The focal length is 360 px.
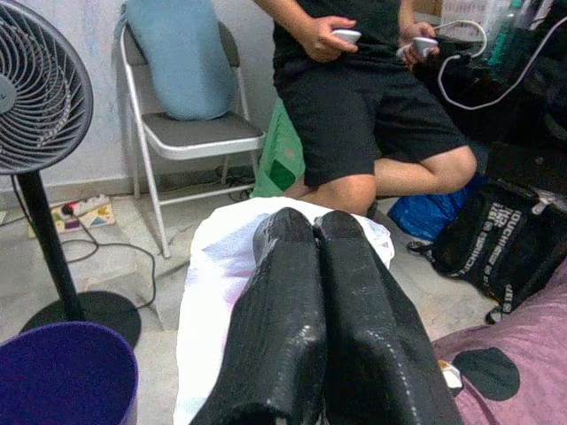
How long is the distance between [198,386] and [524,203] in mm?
1181

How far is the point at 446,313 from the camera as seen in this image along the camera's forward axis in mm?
1098

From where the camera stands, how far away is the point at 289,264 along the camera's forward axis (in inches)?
2.57

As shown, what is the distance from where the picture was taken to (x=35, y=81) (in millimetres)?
532

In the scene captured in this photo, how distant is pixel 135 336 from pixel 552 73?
1.217 meters

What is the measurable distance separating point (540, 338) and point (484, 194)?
655 millimetres

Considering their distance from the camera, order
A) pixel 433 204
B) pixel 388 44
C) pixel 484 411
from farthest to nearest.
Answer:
pixel 433 204 → pixel 388 44 → pixel 484 411

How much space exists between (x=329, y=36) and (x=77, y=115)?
20.37 inches

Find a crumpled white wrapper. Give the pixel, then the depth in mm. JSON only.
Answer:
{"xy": [222, 293], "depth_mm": 106}

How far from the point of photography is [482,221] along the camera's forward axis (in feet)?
3.669

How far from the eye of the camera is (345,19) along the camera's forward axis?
2.551ft

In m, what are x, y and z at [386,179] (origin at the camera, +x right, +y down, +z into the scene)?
(0.267, -0.076, 0.934)

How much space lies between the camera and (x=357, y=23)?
0.824 m

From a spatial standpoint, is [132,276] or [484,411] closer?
[484,411]

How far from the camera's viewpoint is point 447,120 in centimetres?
91.4

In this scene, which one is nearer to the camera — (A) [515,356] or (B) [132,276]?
(A) [515,356]

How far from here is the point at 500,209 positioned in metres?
1.082

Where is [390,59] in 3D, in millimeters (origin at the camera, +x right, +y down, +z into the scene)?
(257, -360, 867)
